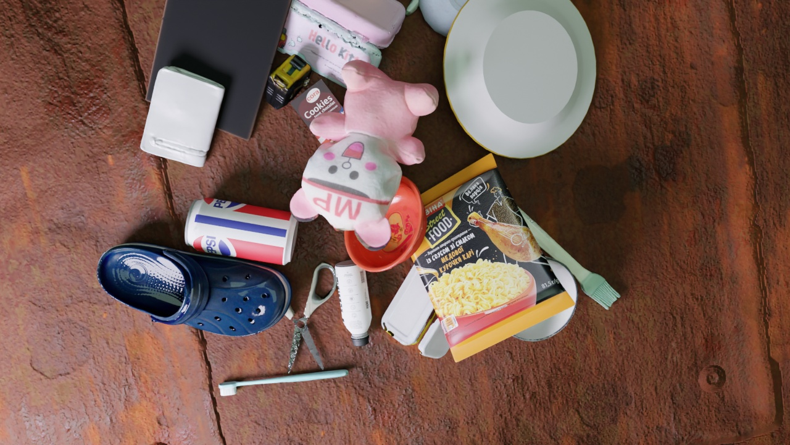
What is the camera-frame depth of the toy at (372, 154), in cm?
69.5
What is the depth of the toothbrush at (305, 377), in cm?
79.2
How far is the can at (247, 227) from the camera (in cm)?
73.6
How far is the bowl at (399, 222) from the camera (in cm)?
73.9
